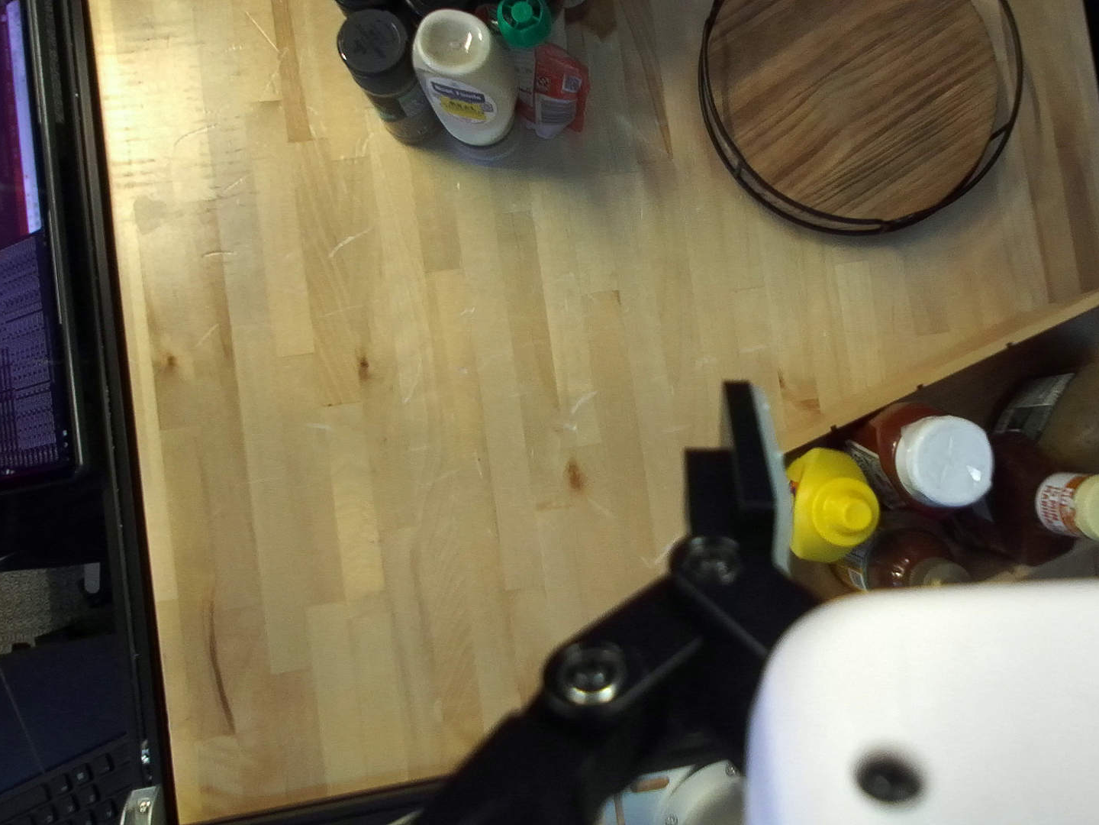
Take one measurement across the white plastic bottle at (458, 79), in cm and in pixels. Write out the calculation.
Physical size ≈ 5.8 cm
Opposite edges: (425, 94), (508, 59)
Apparent size = √((508 − 425)² + (94 − 59)²) = 90 px
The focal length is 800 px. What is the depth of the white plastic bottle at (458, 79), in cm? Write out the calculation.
Distance = focal length × physical size ÷ apparent size = 800 × 5.8 ÷ 90 = 51.6 cm
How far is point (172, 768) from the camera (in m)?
0.56
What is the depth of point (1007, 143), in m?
0.64
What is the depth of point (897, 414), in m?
0.50
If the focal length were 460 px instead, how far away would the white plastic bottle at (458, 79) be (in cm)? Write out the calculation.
Distance = focal length × physical size ÷ apparent size = 460 × 5.8 ÷ 90 = 29.6 cm
